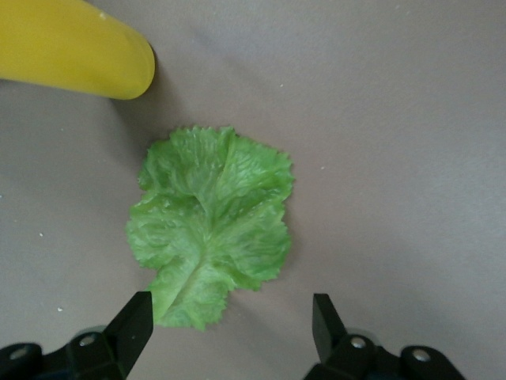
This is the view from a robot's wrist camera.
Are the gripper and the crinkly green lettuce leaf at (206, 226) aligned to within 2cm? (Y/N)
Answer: N
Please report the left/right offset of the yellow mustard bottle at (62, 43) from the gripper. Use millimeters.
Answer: 76mm left
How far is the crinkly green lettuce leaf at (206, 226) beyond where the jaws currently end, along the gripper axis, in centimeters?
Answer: 5.4cm
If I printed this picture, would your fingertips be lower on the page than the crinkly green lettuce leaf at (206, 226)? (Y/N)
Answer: Y
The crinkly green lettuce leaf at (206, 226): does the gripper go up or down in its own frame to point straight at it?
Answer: up
